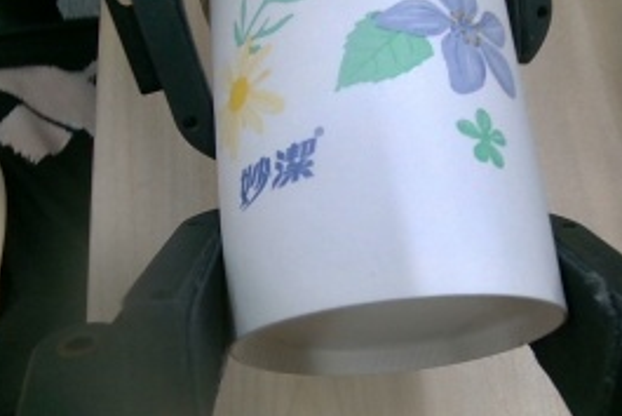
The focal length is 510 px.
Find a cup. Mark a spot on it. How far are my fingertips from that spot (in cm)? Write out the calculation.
Where the fingertips would meet: at (369, 252), depth: about 11.2 cm
Cup: at (386, 153), depth: about 6.1 cm
Ahead = object depth - fingertip depth = 6.1 - 11.2 = -5.1 cm
Right of the fingertips: about -0.2 cm
Down from the fingertips: about -1.6 cm
Total distance = sqrt(ahead^2 + right^2 + down^2) = sqrt((-5.1)^2 + (-0.2)^2 + (-1.6)^2) = 5.3 cm
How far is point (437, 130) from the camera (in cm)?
6.2
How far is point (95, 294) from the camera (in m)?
0.17
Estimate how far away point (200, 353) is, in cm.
6.5
